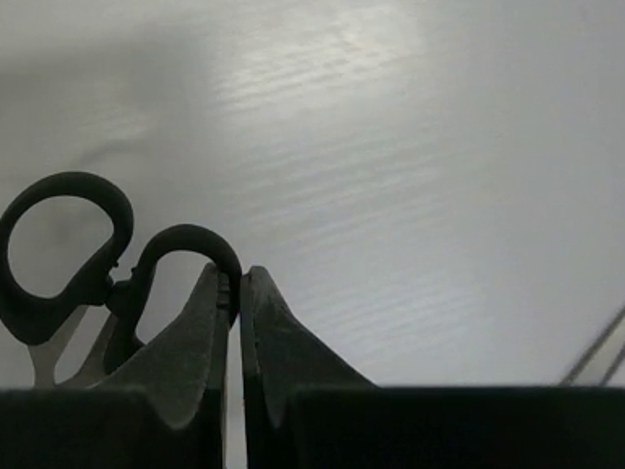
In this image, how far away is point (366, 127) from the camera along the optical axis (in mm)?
219

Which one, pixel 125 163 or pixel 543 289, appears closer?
pixel 125 163

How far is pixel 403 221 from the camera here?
9.05 inches

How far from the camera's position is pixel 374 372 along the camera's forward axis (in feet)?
0.789

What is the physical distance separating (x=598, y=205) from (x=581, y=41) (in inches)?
2.35

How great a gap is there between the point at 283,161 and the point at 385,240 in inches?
1.84

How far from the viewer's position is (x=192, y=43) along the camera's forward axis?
7.88 inches

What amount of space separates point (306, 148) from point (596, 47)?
0.110 meters

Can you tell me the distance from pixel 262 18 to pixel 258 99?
0.087 ft

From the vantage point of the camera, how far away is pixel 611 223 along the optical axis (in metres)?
0.248

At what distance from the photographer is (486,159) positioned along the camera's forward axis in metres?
0.231

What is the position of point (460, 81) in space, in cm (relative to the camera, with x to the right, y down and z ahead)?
(5.1, -5.3, 22.3)

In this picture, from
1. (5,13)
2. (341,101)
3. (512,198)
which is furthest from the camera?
(512,198)

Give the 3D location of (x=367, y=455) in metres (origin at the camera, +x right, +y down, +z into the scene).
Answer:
(0.003, 0.011, 0.034)

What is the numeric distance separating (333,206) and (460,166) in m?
0.047

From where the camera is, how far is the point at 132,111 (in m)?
0.201

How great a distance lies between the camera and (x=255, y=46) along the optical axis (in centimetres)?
20.5

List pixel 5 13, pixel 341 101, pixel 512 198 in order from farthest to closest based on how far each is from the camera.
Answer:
1. pixel 512 198
2. pixel 341 101
3. pixel 5 13

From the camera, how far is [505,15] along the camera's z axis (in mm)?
221

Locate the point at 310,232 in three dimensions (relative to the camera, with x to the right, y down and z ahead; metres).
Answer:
(-0.001, -0.001, 0.223)

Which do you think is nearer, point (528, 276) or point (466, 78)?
point (466, 78)

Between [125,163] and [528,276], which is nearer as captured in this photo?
[125,163]
